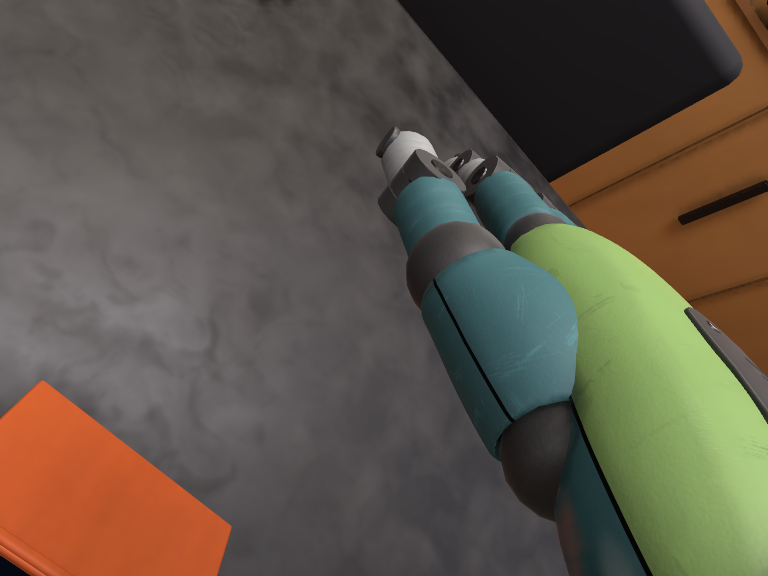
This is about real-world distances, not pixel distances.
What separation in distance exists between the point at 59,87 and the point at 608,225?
6.237 feet

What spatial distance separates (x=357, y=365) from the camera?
1.550ft

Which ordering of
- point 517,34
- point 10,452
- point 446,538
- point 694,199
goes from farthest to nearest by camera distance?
1. point 694,199
2. point 517,34
3. point 446,538
4. point 10,452

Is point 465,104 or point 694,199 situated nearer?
point 465,104

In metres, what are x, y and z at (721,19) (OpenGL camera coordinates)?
(0.838, 0.667, -1.491)

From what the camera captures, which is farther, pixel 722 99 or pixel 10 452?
pixel 722 99

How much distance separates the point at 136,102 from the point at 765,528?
45.0 centimetres

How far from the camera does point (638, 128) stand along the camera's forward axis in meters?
0.82

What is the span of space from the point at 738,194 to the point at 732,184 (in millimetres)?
43

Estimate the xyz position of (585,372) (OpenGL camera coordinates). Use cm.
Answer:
(3.2, -1.3, -9.4)

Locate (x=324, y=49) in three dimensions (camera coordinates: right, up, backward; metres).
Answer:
(-0.056, 0.224, -0.564)

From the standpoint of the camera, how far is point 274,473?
403 mm

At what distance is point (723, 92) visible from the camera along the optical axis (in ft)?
5.25

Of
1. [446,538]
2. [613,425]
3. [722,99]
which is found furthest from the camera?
[722,99]

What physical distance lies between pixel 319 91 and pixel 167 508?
0.38 metres

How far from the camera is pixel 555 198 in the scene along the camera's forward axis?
73.2 cm

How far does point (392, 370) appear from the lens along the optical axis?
0.49 meters

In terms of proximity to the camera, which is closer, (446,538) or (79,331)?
(79,331)

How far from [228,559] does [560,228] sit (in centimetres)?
32.6

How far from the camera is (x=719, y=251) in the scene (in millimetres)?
1916

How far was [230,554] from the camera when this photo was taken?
36.9 centimetres

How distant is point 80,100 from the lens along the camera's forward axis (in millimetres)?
403

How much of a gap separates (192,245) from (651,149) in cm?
169.9
